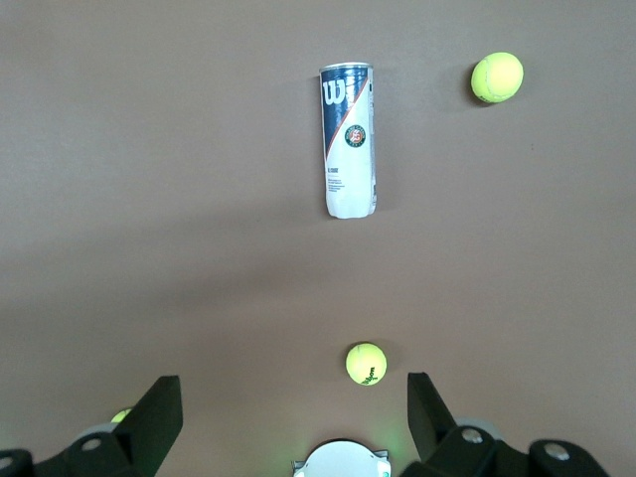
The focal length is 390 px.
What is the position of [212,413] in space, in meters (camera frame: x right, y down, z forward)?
(-0.205, 0.329, 0.724)

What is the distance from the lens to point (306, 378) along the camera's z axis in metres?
0.70

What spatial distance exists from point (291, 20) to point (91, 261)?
505 mm

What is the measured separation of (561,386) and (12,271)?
100.4 centimetres

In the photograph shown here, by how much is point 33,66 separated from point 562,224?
2.841ft

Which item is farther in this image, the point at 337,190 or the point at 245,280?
the point at 245,280

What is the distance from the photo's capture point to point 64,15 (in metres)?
0.55

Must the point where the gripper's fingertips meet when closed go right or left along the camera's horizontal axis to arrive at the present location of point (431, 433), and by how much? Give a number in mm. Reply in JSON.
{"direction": "right", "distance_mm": 45}

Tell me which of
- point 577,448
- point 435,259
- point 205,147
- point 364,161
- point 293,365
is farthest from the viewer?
point 293,365

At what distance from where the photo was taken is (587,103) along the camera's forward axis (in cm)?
58.6

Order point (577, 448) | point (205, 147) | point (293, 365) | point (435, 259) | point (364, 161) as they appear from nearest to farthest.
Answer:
1. point (577, 448)
2. point (364, 161)
3. point (205, 147)
4. point (435, 259)
5. point (293, 365)

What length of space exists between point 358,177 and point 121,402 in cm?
60.7

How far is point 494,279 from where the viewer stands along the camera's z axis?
0.66m

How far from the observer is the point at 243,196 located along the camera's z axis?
0.62m

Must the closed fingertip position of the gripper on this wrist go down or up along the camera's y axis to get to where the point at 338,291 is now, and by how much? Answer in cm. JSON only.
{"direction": "down", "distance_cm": 2.9}

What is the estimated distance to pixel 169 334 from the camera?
68.2cm

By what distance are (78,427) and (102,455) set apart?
31.96 inches

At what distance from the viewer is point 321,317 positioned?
675 millimetres

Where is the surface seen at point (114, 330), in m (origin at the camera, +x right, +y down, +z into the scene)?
(-0.365, 0.161, 0.679)

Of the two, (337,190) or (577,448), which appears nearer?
(577,448)

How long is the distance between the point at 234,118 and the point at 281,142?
8.1 cm

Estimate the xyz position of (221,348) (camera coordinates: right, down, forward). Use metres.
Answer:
(-0.178, 0.194, 0.689)

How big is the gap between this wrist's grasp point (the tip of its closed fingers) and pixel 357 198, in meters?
0.41

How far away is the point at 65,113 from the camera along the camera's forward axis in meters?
0.59

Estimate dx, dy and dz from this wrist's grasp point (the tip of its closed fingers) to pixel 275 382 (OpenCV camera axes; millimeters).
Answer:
(-71, 202, 543)

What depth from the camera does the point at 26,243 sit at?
0.64m

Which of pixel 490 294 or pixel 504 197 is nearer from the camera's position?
pixel 504 197
